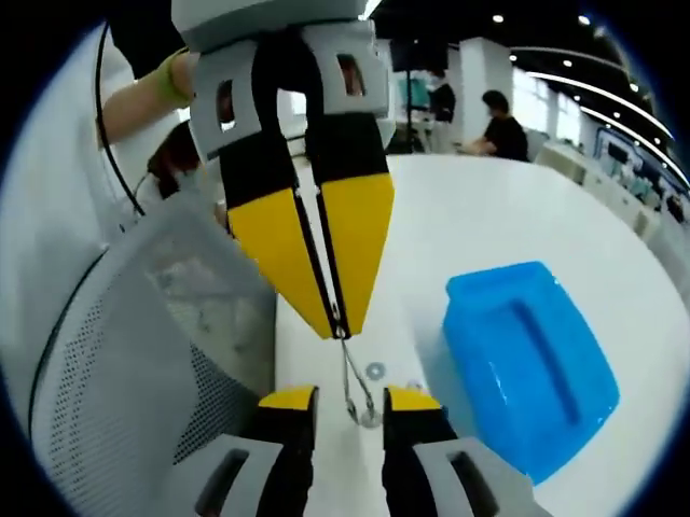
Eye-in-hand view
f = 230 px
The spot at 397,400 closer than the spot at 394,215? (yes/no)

Yes.

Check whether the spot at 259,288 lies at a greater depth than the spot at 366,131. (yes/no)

Yes.

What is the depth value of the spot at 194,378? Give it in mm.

Estimated at 164 millimeters.

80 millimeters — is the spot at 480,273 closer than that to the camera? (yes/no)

No.

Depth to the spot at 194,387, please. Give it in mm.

I'd say 159 millimeters.

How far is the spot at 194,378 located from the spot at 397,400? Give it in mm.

Approximately 191 millimeters.

